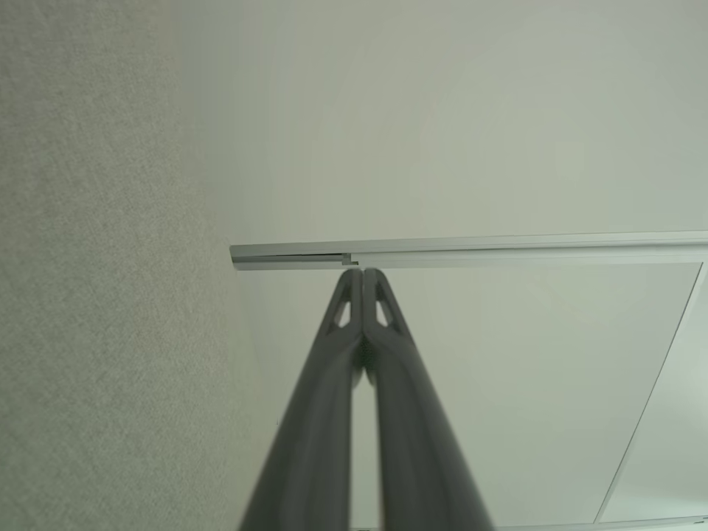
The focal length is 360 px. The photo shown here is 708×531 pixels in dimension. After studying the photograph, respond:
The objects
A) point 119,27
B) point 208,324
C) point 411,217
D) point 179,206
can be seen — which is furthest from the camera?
point 411,217

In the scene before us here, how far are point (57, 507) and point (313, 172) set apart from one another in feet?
1.88

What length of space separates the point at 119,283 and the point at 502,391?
2.693ft

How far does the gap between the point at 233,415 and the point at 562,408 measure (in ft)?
2.58

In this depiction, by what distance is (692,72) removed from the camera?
54.4 centimetres

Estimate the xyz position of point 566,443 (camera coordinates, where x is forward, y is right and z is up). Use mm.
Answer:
(888, 536, -450)

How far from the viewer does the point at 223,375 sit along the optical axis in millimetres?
380

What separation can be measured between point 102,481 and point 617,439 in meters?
1.09

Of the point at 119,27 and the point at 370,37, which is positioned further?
the point at 370,37

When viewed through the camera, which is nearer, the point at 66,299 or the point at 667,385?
the point at 66,299

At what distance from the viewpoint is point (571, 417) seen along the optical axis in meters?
0.85

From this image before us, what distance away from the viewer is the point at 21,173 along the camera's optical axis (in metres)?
0.16

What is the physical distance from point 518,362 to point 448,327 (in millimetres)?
183

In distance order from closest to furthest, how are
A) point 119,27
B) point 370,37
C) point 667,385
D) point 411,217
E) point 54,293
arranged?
point 54,293, point 119,27, point 370,37, point 411,217, point 667,385

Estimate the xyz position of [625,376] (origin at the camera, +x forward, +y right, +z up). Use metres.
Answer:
(0.789, 0.616, -0.254)

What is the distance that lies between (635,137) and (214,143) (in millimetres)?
743

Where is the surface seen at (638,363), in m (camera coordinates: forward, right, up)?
(0.773, 0.636, -0.222)

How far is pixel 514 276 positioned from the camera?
27.65 inches

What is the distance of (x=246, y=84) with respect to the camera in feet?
1.98

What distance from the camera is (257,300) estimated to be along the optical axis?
2.586ft

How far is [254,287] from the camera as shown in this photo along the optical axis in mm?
771

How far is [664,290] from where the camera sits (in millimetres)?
695
